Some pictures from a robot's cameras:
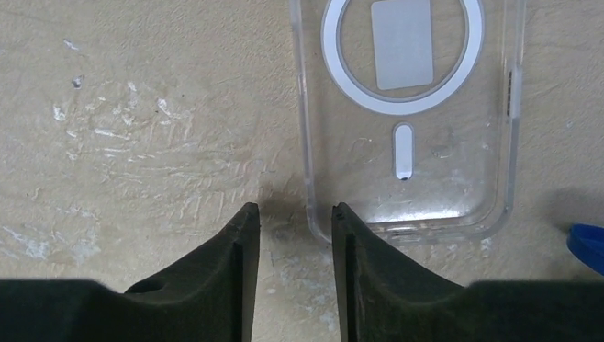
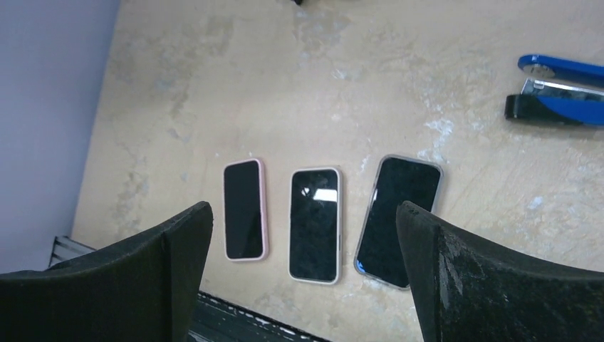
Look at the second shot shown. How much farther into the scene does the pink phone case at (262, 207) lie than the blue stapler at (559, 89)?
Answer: 157 millimetres
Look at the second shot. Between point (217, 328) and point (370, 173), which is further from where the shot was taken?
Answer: point (217, 328)
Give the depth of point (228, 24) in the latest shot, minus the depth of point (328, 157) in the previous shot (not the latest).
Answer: 403 millimetres
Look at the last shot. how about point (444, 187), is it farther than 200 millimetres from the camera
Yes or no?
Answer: yes
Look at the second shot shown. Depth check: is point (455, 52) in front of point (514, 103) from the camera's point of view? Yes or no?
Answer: no
